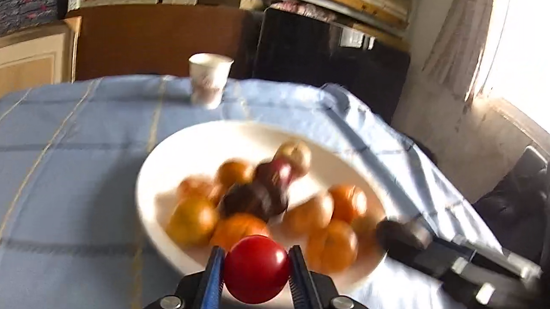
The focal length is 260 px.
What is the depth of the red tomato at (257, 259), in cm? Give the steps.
Actual size ≈ 3.3 cm
Opposite edges: (257, 234), (257, 304)
Size in the image = 304 - 234 = 70 px
Distance = focal length × actual size / size in the image = 260 × 3.3 / 70 = 12.3 cm
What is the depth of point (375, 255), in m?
0.211
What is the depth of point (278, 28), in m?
1.049
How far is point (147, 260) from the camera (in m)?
0.200
